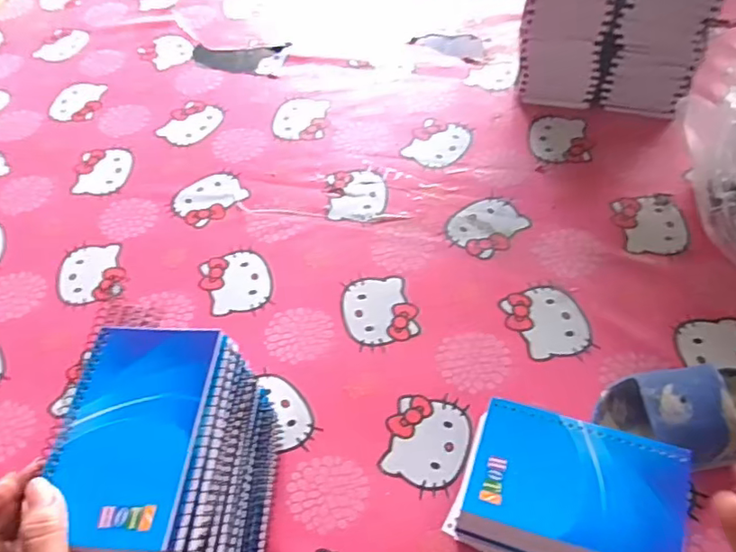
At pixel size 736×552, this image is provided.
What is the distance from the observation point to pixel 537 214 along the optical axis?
62.3 cm

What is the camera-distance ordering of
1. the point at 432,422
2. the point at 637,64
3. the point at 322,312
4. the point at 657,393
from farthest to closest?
the point at 637,64 > the point at 322,312 > the point at 432,422 > the point at 657,393

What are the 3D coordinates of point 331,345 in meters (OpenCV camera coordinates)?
(-0.035, 0.068, 0.555)

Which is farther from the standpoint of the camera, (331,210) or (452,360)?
(331,210)

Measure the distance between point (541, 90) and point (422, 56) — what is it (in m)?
0.186

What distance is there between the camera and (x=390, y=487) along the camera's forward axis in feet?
1.536

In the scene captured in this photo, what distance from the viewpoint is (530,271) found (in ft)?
1.905

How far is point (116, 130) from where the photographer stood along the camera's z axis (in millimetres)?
776

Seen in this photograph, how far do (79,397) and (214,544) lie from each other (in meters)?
0.123

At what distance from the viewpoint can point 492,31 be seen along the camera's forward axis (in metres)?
0.824

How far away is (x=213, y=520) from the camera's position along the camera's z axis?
353 mm

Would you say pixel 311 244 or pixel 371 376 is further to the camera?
pixel 311 244

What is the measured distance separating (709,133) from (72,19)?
92.6 cm

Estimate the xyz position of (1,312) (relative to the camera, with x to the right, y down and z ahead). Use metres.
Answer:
(-0.386, 0.039, 0.619)

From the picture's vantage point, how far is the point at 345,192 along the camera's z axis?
0.671m

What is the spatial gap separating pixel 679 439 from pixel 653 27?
17.28 inches

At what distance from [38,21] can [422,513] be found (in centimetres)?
95.1

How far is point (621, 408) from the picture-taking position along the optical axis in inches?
18.62

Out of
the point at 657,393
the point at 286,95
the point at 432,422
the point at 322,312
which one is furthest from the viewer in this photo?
the point at 286,95

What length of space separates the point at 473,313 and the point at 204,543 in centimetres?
32.1

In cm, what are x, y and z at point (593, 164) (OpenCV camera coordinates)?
(26.1, -12.8, 65.9)

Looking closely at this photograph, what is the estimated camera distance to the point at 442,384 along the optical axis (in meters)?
0.517
